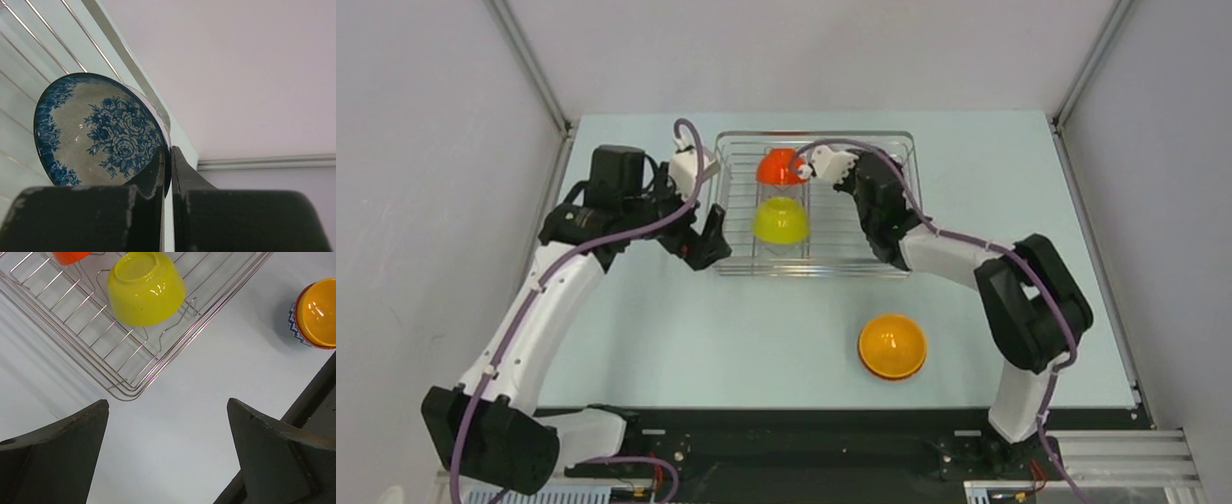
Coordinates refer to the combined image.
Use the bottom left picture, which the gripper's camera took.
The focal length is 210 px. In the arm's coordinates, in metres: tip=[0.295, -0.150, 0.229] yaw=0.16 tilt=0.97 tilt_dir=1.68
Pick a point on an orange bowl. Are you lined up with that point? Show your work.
Orange bowl: pixel (318, 312)
Where the gripper would land if lowered vertically: (158, 399)
Gap right in the image ≈ 0.279 m
Gap up in the image ≈ 0.154 m
Image right, in the arm's axes = (cos(yaw), sin(yaw)) = (cos(0.16), sin(0.16)) = (0.987, 0.159)
Image up, in the arm's axes = (-sin(yaw), cos(yaw)) = (-0.159, 0.987)
Move = gap right × image right + gap up × image up = 0.279 × (0.987, 0.159) + 0.154 × (-0.159, 0.987) = (0.251, 0.196) m
Target = tip + move = (0.295, -0.150) + (0.251, 0.196) = (0.546, 0.046) m
Distance to move = √(0.251² + 0.196²) = 0.318 m
Lined up (within 0.02 m)? 0.318 ≥ 0.02, so no
